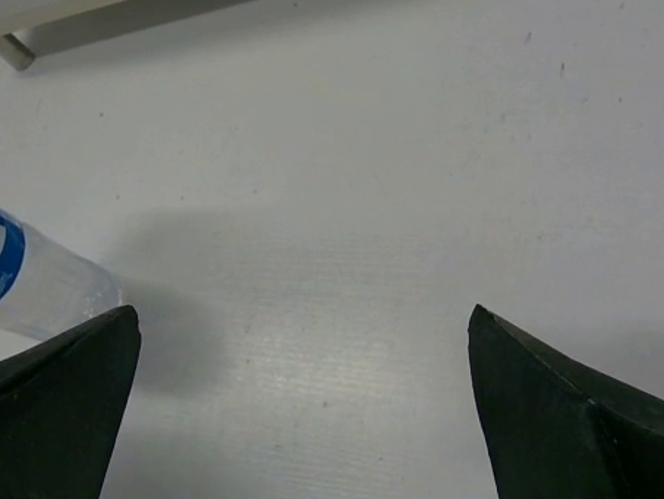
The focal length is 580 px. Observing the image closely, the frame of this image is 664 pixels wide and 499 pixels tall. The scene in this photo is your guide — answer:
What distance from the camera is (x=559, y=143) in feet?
1.194

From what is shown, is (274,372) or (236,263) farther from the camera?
(236,263)

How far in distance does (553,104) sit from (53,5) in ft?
1.345

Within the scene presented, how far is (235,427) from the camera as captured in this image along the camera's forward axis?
0.355 meters

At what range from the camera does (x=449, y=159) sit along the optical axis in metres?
0.383

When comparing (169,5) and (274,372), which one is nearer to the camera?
(274,372)

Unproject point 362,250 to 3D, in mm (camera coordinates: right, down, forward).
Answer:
(20, 0, 376)

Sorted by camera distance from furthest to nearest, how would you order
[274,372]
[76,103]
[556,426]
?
1. [76,103]
2. [274,372]
3. [556,426]

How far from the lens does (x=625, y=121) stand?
356 mm

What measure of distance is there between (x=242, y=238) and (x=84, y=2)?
0.255 metres

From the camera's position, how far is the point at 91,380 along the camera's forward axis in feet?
0.393

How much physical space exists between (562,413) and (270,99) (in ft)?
1.301

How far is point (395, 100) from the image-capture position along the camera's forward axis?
1.359 ft

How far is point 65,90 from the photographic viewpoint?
53.2 centimetres

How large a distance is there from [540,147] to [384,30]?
158mm

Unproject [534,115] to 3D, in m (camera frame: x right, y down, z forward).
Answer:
(0.132, -0.087, 0.377)

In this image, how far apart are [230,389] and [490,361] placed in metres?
0.264

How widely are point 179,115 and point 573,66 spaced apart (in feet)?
0.986

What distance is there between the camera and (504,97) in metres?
0.388

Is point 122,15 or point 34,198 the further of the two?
point 122,15

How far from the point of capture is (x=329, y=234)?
0.388m

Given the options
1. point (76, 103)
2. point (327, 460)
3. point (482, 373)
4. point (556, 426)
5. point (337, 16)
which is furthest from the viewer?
point (76, 103)

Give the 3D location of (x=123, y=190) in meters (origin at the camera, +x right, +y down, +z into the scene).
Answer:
(-0.168, -0.048, 0.461)
